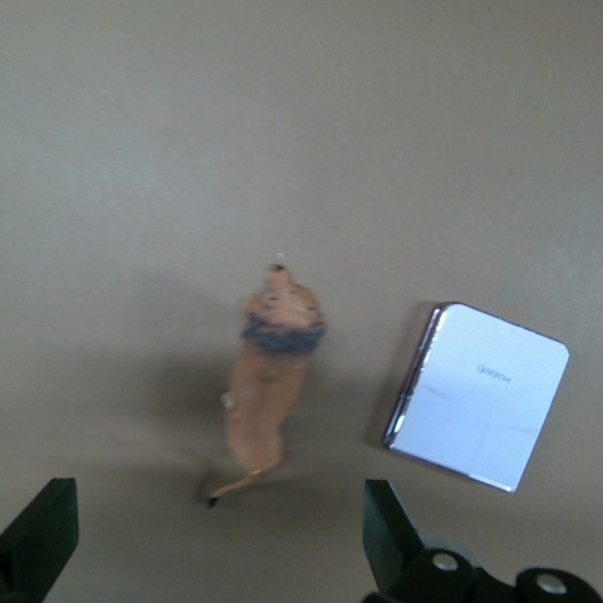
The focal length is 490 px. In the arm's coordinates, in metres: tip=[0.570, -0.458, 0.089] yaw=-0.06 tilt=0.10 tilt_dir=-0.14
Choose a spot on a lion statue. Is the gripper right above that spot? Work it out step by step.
Lion statue: at (270, 382)
Going straight down, the gripper lands at: (216, 409)
Error right in the image ≈ 0.023 m
Error up in the image ≈ 0.025 m
Image right, in the arm's axes = (cos(yaw), sin(yaw)) = (cos(-0.06), sin(-0.06)) = (0.998, -0.060)
Image up, in the arm's axes = (-sin(yaw), cos(yaw)) = (0.060, 0.998)
Move = error right × image right + error up × image up = 0.023 × (0.998, -0.060) + 0.025 × (0.060, 0.998) = (0.024, 0.024) m
New position = tip + move = (0.570, -0.458) + (0.024, 0.024) = (0.594, -0.434) m
Distance to move = √(0.024² + 0.024²) = 0.034 m
Lined up (within 0.02 m)? 0.034 ≥ 0.02, so no
